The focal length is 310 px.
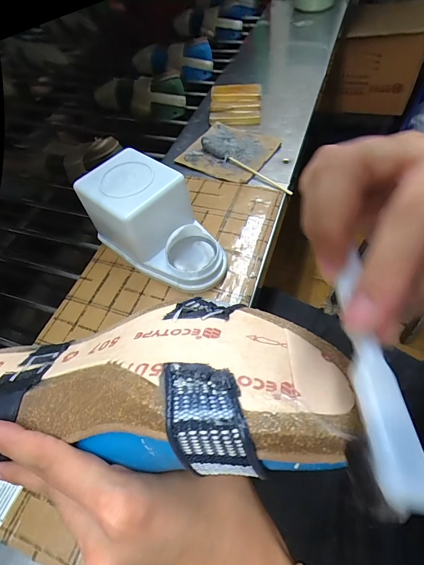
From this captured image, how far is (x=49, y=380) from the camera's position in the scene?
174 mm

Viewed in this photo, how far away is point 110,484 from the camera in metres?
0.137

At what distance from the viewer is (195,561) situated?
5.78 inches

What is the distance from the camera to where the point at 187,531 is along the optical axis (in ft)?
0.469

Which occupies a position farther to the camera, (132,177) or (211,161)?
(211,161)

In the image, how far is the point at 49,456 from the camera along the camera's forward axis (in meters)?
0.145

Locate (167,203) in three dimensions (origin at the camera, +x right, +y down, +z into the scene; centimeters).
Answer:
(-5.4, -9.5, 37.5)

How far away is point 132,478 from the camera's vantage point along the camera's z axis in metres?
0.141

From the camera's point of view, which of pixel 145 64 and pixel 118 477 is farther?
pixel 145 64

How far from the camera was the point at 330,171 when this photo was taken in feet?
0.387

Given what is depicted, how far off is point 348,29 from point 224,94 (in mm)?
807

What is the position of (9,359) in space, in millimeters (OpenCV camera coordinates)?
(-137, 52, 211)

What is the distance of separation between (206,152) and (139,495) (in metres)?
0.532

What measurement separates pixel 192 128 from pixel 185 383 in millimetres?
612

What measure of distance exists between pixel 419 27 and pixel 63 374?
1.419 meters

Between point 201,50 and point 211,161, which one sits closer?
point 211,161

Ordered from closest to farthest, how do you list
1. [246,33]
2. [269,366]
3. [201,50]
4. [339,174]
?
[339,174] < [269,366] < [201,50] < [246,33]

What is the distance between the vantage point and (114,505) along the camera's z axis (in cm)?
13.1

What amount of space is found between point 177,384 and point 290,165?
0.491 metres

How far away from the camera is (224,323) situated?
6.64 inches

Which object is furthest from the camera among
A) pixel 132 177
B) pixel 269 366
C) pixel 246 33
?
pixel 246 33

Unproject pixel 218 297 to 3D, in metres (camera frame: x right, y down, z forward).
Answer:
(0.008, 0.019, 0.388)

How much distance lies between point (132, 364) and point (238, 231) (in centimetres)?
33.0
